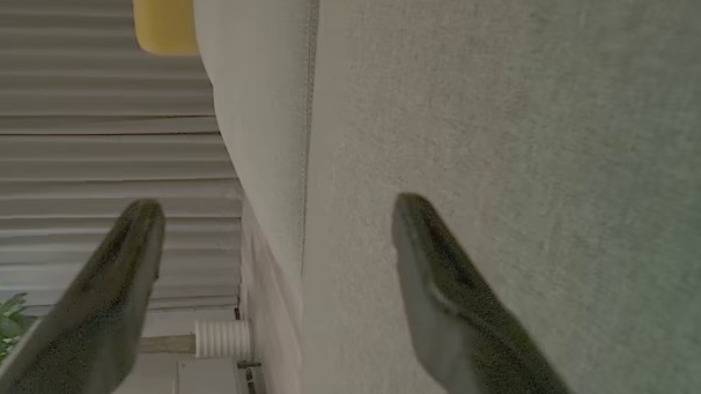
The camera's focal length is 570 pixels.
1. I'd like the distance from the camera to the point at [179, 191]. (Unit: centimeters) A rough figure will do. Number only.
384
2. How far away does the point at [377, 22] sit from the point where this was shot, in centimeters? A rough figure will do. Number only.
26
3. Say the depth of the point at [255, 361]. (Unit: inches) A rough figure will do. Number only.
133
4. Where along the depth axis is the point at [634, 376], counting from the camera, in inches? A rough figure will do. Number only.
5
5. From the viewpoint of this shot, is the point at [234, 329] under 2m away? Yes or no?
No
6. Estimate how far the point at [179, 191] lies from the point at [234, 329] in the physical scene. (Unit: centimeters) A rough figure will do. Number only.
102
